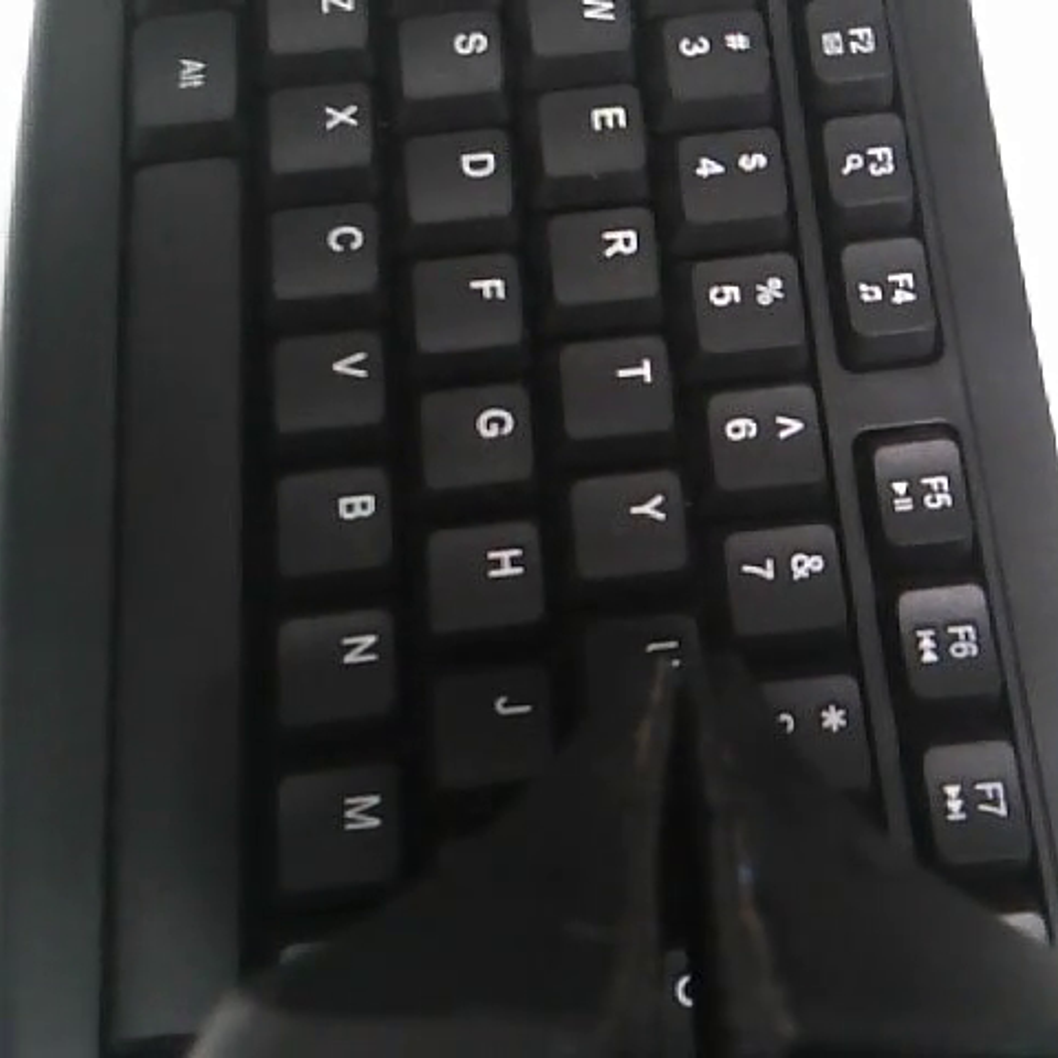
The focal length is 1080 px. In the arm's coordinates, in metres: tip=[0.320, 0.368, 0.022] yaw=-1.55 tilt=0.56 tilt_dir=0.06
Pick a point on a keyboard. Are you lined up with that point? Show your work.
Keyboard: at (472, 422)
Going straight down, the gripper lands at: (678, 782)
Offset right in the image ~ -0.028 m
Offset up in the image ~ 0.046 m
Image right, in the arm's axes = (cos(yaw), sin(yaw)) = (cos(-1.55), sin(-1.55)) = (0.021, -1.000)
Image up, in the arm's axes = (-sin(yaw), cos(yaw)) = (1.000, 0.021)
Move = offset right * image right + offset up * image up = -0.028 * (0.021, -1.000) + 0.046 * (1.000, 0.021) = (0.045, 0.029) m
New position = tip + move = (0.320, 0.368) + (0.045, 0.029) = (0.365, 0.397) m
Distance to move = sqrt(0.045**2 + 0.029**2) = 0.054 m
Lined up (within 0.02 m)? 0.054 >= 0.02, so no
